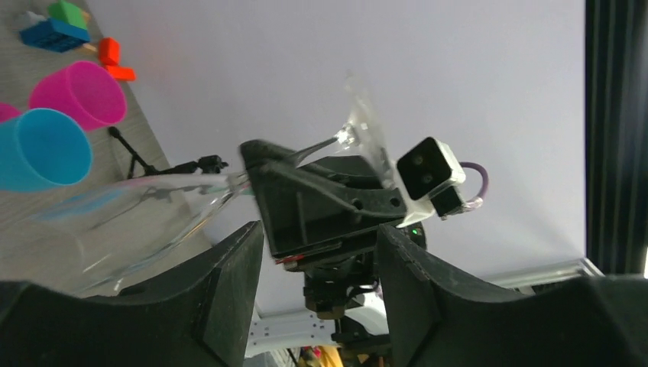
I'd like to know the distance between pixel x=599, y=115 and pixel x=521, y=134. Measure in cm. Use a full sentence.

The straight-line distance between pixel x=599, y=115 and pixel x=521, y=134 is 223.3 cm.

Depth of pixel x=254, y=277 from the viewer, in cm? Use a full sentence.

Seen from the camera, pixel x=254, y=277 lies at a depth of 12.7 cm.

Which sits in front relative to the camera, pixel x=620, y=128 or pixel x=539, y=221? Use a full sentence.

Depth-wise, of pixel x=620, y=128 and pixel x=539, y=221, the nearer is pixel x=539, y=221.

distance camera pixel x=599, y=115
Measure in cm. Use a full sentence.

Pixel x=599, y=115 sits 232.0 cm from the camera.

